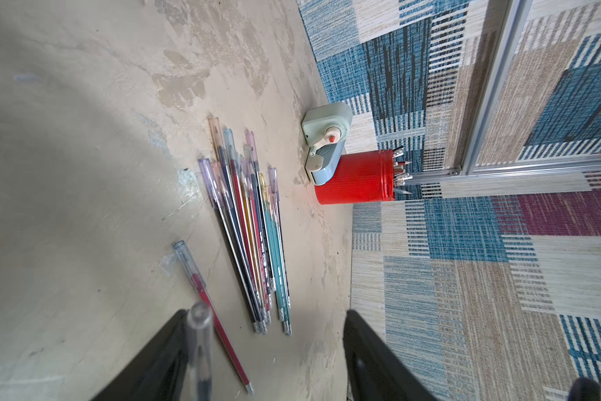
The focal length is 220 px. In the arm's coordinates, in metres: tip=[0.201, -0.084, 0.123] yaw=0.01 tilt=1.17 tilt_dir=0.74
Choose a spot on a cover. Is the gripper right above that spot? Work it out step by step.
Cover: at (199, 333)
Where the gripper would land: (128, 293)
Offset right in the image ≈ -0.021 m (measured in the arm's xy plane; from this camera angle, the point appears right of the landing spot)
Offset up in the image ≈ -0.002 m
Image right, in the arm's axes = (cos(yaw), sin(yaw)) = (cos(0.01), sin(0.01)) = (1.000, 0.010)
Image up, in the arm's axes = (-sin(yaw), cos(yaw)) = (-0.010, 1.000)
Move = offset right × image right + offset up × image up = -0.021 × (1.000, 0.010) + (-0.002) × (-0.010, 1.000) = (-0.021, -0.002) m
Target = tip + move = (0.201, -0.084) + (-0.021, -0.002) = (0.180, -0.086) m
Length of the move = √((-0.021)² + (-0.002)²) = 0.021 m
Lined up (within 0.02 m)? 0.021 ≥ 0.02, so no
